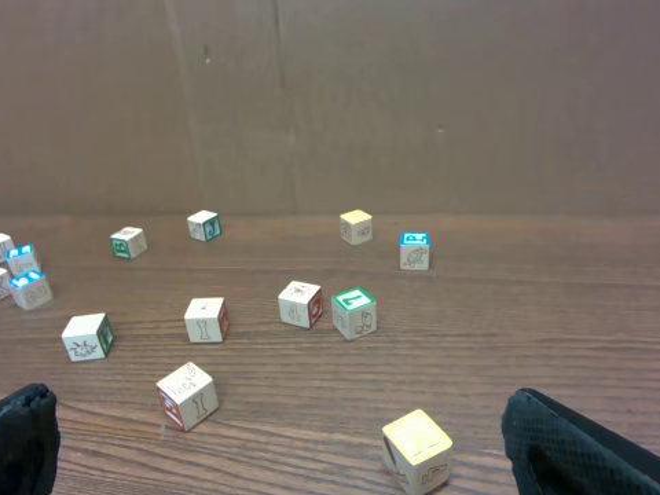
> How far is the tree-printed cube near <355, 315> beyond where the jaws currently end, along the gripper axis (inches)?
Approximately 10.1 inches.
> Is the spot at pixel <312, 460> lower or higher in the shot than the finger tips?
Lower.
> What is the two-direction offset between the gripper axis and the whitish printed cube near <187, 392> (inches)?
3.0 inches to the left; 6.2 inches down.
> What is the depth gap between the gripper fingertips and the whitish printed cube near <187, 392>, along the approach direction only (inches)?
Approximately 6.8 inches.
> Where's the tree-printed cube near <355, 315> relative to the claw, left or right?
Right.
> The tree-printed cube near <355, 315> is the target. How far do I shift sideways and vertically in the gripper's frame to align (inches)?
2.1 inches to the right; 5.7 inches down.
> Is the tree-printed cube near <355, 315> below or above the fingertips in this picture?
Above.
